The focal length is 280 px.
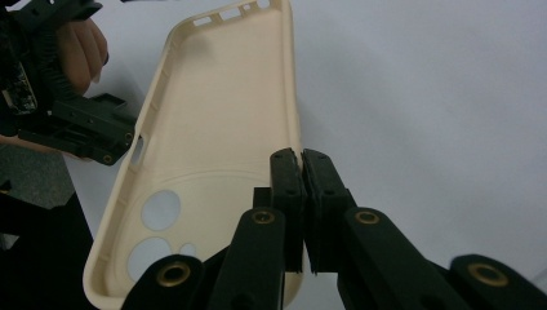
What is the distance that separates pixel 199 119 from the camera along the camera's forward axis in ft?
0.487

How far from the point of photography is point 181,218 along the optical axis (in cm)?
10.9

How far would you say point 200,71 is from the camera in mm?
172

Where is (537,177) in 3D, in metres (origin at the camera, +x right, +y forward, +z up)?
(0.167, 0.176, -0.015)

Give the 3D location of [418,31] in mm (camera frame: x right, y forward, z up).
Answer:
(119, 227, 100)

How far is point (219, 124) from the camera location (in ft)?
0.461

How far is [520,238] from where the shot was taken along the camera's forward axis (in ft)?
0.552

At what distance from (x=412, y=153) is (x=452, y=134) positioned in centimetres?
3.0

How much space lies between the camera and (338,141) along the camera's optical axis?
213 mm

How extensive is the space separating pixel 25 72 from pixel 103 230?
0.389 feet

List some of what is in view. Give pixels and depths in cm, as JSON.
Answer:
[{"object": "case", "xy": [219, 122], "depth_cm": 14.2}]

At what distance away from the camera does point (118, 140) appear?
0.588ft

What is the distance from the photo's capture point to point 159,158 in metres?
0.137

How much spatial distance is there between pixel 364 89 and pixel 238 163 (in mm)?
145

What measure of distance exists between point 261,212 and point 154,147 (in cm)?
9.6

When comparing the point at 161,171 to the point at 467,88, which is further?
the point at 467,88

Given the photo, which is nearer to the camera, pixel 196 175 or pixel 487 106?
pixel 196 175

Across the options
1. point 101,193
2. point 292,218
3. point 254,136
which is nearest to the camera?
point 292,218
